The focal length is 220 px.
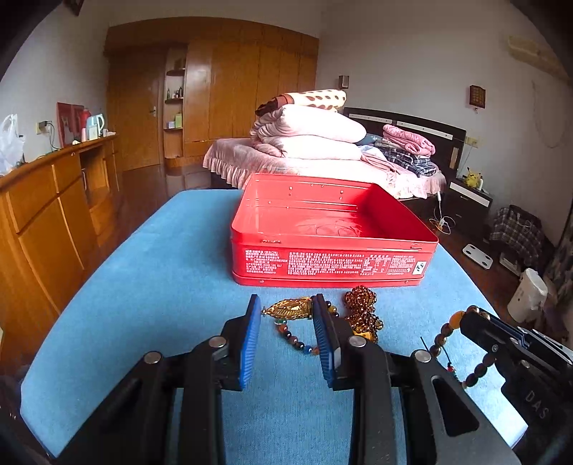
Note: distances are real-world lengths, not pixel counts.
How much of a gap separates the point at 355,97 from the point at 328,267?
11.361 feet

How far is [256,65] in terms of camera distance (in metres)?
2.652

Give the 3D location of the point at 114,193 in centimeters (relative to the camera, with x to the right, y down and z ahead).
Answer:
(-160.4, -47.2, 155.1)

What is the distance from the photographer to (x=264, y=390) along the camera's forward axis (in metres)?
0.141

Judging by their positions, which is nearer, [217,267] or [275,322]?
[275,322]

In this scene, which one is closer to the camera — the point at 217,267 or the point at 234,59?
the point at 217,267

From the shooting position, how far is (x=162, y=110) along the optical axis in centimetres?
259.8

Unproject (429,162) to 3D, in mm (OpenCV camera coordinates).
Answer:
(1286, -729, 1579)

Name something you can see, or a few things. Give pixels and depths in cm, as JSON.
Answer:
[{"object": "gold pendant", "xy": [290, 309], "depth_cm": 12.1}]

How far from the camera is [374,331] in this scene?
0.187 meters

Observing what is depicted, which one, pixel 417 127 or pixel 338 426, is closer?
pixel 338 426

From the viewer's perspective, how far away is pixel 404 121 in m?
2.147

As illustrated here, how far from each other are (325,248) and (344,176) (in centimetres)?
100.3

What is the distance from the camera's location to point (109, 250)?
1.106 m

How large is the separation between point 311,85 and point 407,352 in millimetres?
4322

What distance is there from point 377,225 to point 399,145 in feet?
5.279

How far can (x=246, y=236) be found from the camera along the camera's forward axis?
0.683 ft

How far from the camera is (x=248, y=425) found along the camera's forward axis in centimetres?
11.4
